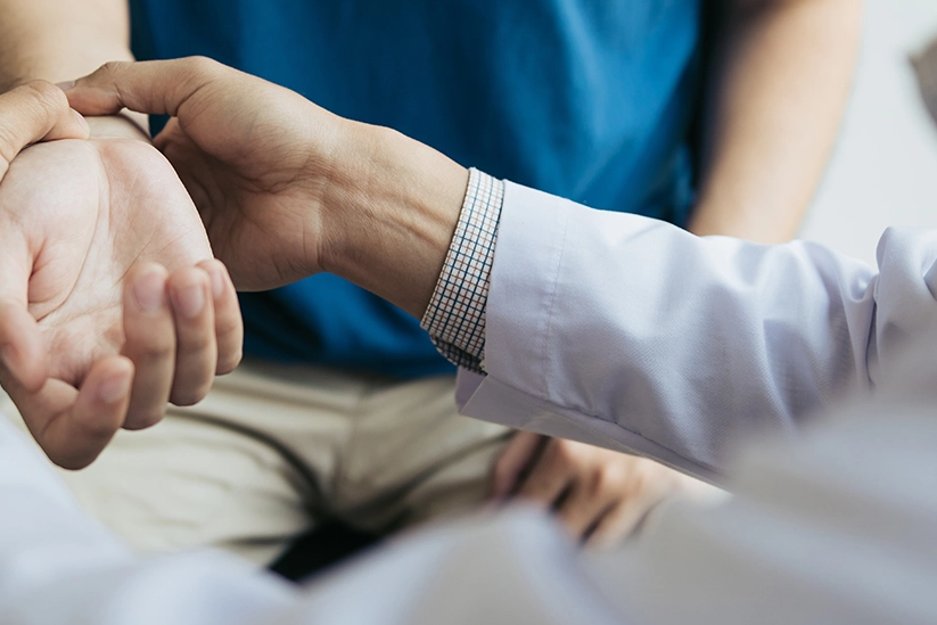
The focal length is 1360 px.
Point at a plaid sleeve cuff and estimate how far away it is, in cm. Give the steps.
Position in the image: (468, 276)
Opposite edges: (452, 360), (484, 174)
Size in pixels = sqrt((484 - 452)^2 + (360 - 174)^2) = 189 px
True size ≈ 9.0 cm
Depth = focal length * true size / size in pixels = 1360 * 9.0 / 189 = 64.8 cm
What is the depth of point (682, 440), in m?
0.620
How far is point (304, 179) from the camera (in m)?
0.647
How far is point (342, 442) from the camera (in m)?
0.793
